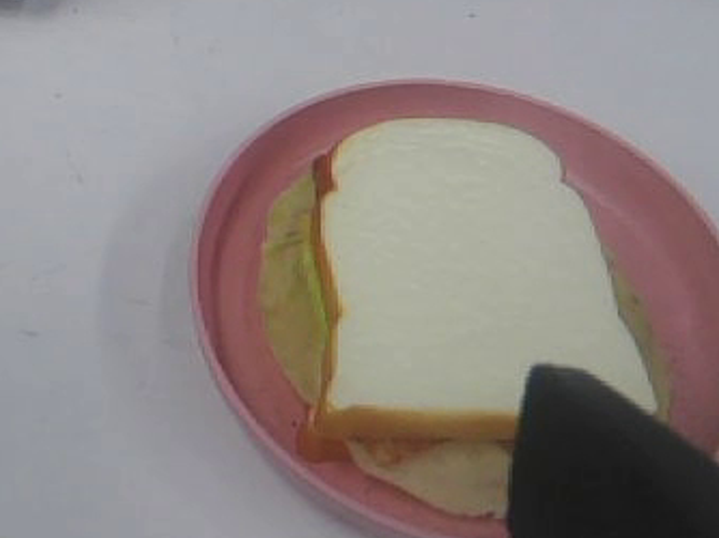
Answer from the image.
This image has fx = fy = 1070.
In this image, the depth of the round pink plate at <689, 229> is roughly 43.4 cm.
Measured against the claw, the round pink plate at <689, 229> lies right.
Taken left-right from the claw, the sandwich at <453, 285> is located 9.2 cm right.
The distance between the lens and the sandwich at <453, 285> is 37.6 cm.
